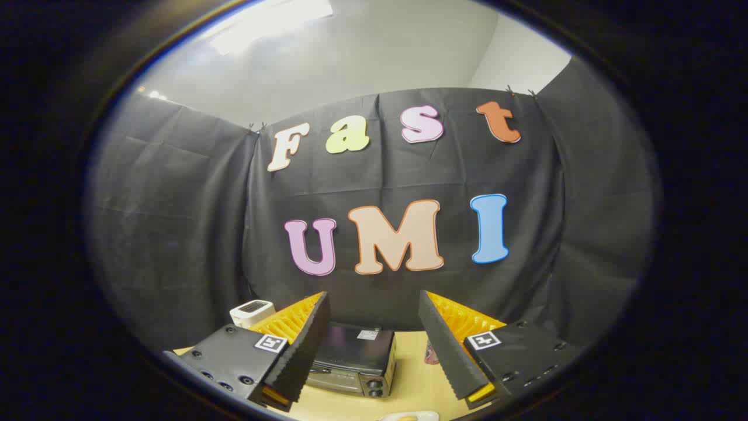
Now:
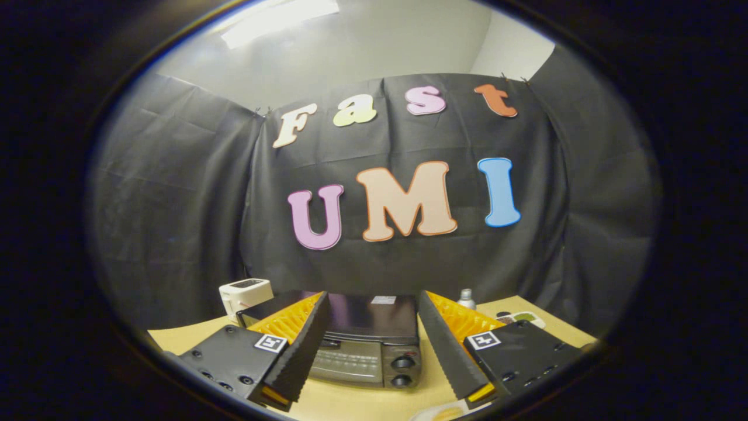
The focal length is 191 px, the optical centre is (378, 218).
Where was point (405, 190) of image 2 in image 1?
[395, 229]
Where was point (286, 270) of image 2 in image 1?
[287, 290]
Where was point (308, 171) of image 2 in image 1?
[302, 200]
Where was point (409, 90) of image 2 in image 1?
[405, 111]
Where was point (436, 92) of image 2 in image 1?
[434, 114]
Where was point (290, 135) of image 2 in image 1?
[283, 158]
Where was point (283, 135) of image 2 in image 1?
[276, 158]
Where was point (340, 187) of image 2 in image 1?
[333, 222]
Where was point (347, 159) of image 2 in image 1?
[340, 191]
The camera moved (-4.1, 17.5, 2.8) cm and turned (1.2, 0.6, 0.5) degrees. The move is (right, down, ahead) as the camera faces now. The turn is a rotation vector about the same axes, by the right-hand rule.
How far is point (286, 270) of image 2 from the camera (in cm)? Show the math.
Match in image 1: (287, 290)
Lens distortion: too large to triangulate
Depth ≈ 81.3 cm
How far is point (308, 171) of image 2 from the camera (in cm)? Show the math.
Match in image 1: (302, 200)
Lens distortion: too large to triangulate
Depth ≈ 82.0 cm
